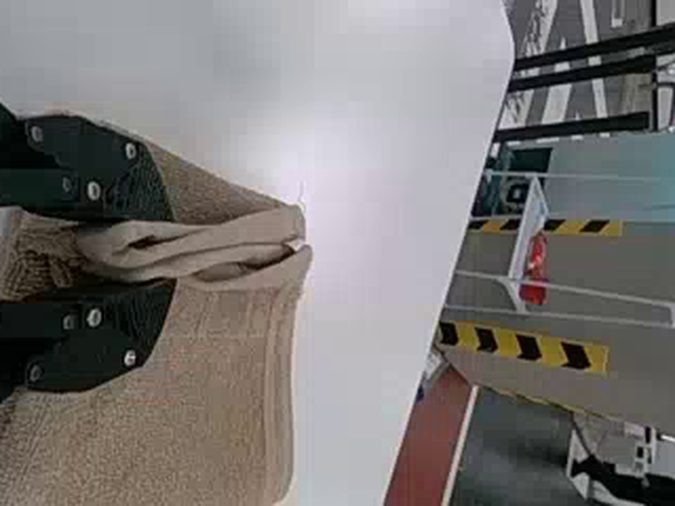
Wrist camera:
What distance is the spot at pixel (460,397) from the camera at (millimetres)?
Somewhere near 2795 mm.
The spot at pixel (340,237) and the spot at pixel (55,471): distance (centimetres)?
25.9 cm
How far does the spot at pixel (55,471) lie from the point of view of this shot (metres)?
Looks like 0.205 m.
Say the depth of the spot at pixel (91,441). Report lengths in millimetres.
About 218 mm from the camera.
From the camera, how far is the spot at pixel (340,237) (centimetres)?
Maybe 39.8 cm.
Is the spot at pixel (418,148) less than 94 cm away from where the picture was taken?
yep
